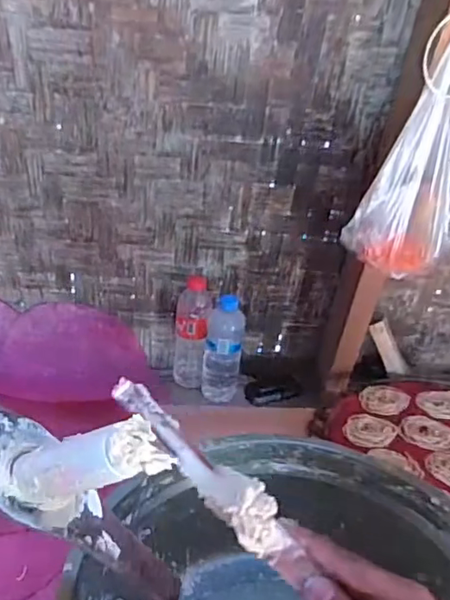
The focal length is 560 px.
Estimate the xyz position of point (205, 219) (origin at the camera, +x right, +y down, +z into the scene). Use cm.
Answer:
(-3.9, -13.0, 100.7)

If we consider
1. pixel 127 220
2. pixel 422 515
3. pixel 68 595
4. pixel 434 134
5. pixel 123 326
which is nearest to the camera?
pixel 68 595

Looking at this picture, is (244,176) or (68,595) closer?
(68,595)

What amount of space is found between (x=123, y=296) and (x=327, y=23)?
52.5 centimetres

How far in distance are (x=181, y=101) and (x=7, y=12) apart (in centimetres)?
26.2

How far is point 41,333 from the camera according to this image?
105.1 cm

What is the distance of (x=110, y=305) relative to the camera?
42.12 inches

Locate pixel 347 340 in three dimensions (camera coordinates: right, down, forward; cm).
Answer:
(21.4, 8.0, 103.4)

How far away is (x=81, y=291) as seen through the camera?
41.30 inches

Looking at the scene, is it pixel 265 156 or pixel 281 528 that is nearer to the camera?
pixel 281 528

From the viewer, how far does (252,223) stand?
1016 mm

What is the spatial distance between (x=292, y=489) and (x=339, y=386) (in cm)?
42.3

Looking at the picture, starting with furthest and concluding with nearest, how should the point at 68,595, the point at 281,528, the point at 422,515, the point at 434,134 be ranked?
the point at 434,134 → the point at 422,515 → the point at 68,595 → the point at 281,528

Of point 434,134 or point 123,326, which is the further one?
point 123,326

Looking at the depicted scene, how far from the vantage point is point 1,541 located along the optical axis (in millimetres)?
683

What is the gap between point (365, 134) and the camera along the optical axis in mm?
933

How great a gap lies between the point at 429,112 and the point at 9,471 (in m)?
0.69

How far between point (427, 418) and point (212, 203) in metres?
0.50

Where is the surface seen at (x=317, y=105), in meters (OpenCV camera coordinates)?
(0.128, -0.274, 0.920)

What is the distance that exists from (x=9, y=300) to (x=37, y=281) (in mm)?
70

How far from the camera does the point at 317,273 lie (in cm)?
106.1

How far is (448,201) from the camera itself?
33.46 inches

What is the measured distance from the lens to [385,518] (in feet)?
2.04
